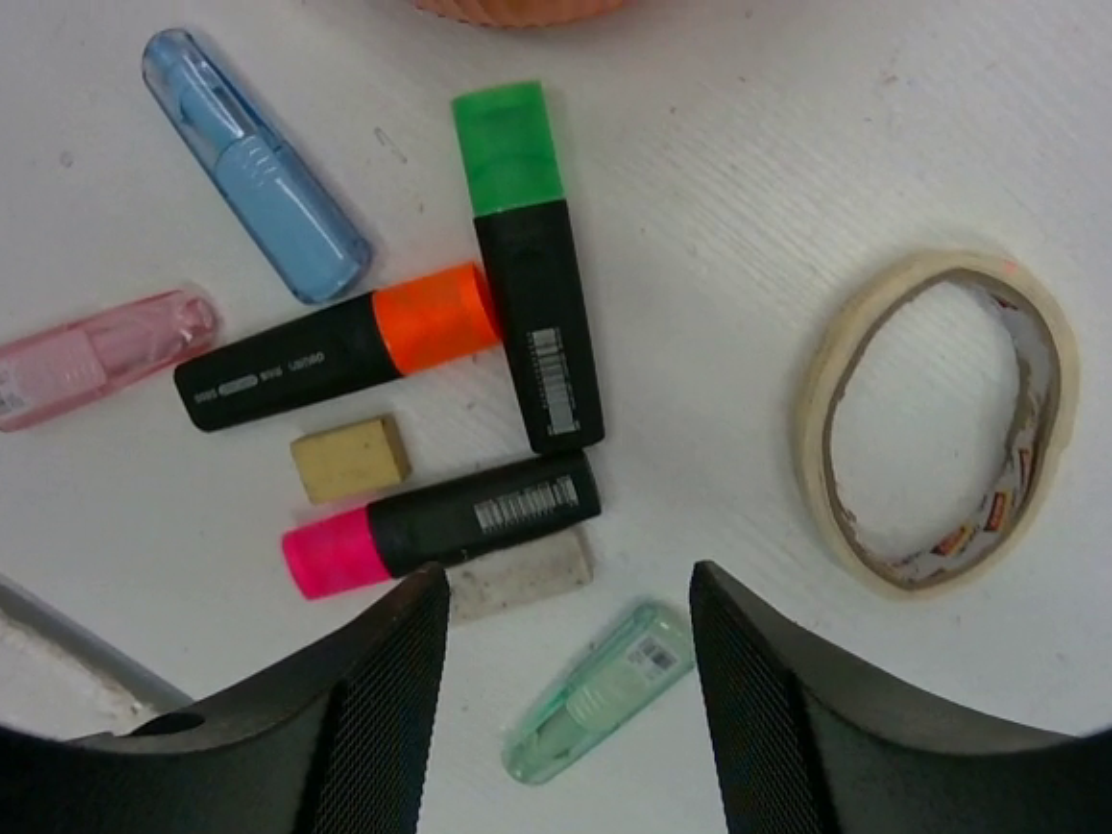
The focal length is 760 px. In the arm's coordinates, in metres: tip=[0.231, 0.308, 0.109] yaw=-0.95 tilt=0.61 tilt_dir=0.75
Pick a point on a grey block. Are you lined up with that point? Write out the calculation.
Grey block: pixel (519, 575)
Spot straight below the gripper: (598, 447)
Error right in the image ≈ -0.026 m
Error up in the image ≈ -0.042 m
Image right, in the arm's axes = (cos(yaw), sin(yaw)) = (cos(-0.95), sin(-0.95)) = (0.582, -0.813)
Image up, in the arm's axes = (-sin(yaw), cos(yaw)) = (0.813, 0.582)
Move = error right × image right + error up × image up = -0.026 × (0.582, -0.813) + (-0.042) × (0.813, 0.582) = (-0.049, -0.003) m
Goal = tip + move = (0.231, 0.308) + (-0.049, -0.003) = (0.182, 0.305) m
Length of the move = √((-0.049)² + (-0.003)²) = 0.049 m
Lined up (within 0.02 m)? 0.049 ≥ 0.02, so no
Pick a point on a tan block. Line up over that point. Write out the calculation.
Tan block: pixel (350, 458)
Spot straight below the gripper: (598, 447)
Error right in the image ≈ -0.079 m
Error up in the image ≈ -0.002 m
Image right, in the arm's axes = (cos(yaw), sin(yaw)) = (cos(-0.95), sin(-0.95)) = (0.582, -0.813)
Image up, in the arm's axes = (-sin(yaw), cos(yaw)) = (0.813, 0.582)
Move = error right × image right + error up × image up = -0.079 × (0.582, -0.813) + (-0.002) × (0.813, 0.582) = (-0.048, 0.063) m
Goal = tip + move = (0.231, 0.308) + (-0.048, 0.063) = (0.183, 0.371) m
Length of the move = √((-0.048)² + 0.063²) = 0.079 m
Lined up already (within 0.02 m)? 0.079 ≥ 0.02, so no
